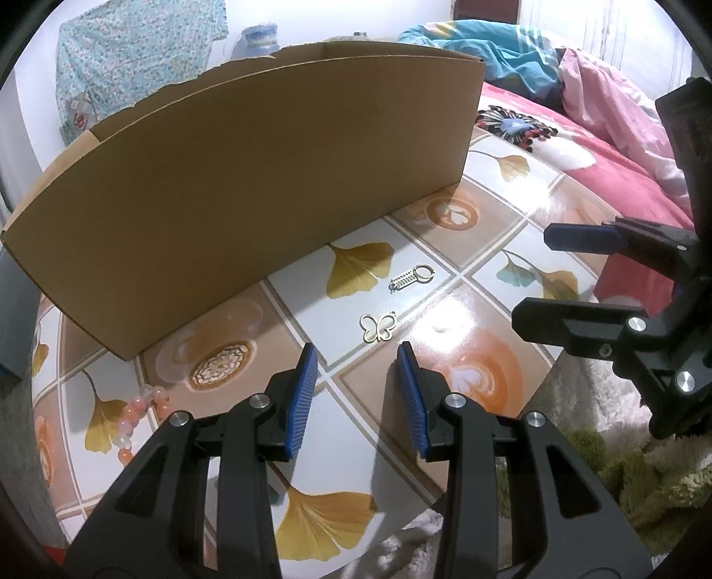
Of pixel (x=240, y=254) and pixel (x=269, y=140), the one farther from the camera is pixel (x=240, y=254).
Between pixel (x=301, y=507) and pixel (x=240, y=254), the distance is 126 millimeters.
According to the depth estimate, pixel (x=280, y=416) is 74 millimeters from the camera.
